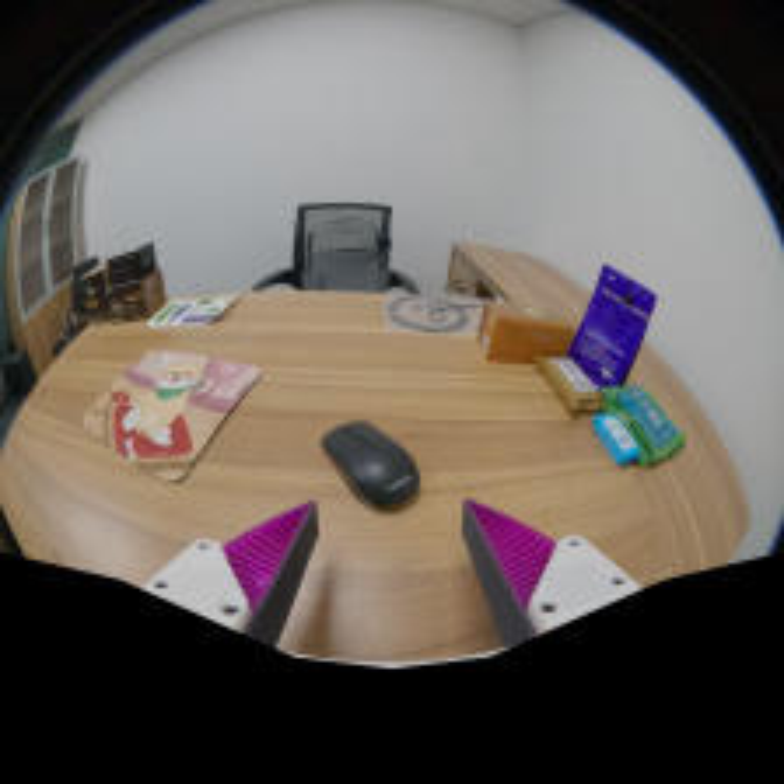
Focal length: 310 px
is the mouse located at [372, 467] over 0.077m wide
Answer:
No.
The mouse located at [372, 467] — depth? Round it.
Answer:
Somewhere near 26cm.
